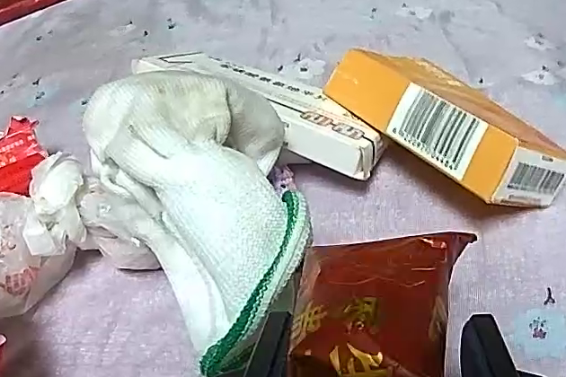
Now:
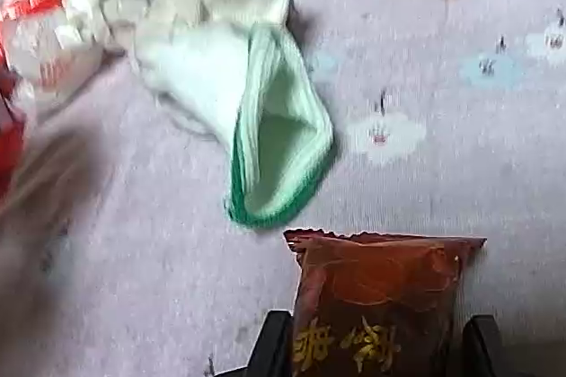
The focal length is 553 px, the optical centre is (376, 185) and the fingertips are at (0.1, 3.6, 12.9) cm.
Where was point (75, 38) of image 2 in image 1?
[46, 240]
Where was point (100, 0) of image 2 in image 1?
[76, 194]
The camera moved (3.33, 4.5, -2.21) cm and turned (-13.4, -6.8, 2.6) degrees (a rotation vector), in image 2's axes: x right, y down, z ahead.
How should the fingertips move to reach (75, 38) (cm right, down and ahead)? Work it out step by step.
In image 1: (46, 240)
Lens distortion: too large to triangulate
Depth: about 20.2 cm
Right of the camera: about -12.6 cm
Down from the camera: about -6.2 cm
From the fingertips = (right, down, depth) - fingertips = (-12.6, -6.2, 20.2) - (0.1, 3.6, 12.9) = (-12.7, -9.8, 7.3) cm
Between the fingers? no
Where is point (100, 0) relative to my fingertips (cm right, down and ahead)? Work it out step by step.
In image 1: (76, 194)
Lens distortion: too large to triangulate
Depth: about 20.6 cm
Right of the camera: about -11.8 cm
Down from the camera: about -8.0 cm
From the fingertips = (right, down, depth) - fingertips = (-11.8, -8.0, 20.6) - (0.1, 3.6, 12.9) = (-11.9, -11.6, 7.7) cm
Between the fingers? no
